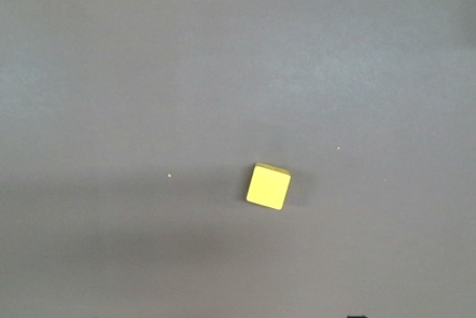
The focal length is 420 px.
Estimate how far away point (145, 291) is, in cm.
63.7
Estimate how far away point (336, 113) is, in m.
0.584
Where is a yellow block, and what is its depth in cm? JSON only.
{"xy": [268, 184], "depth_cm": 55.4}
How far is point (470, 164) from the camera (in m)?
0.586
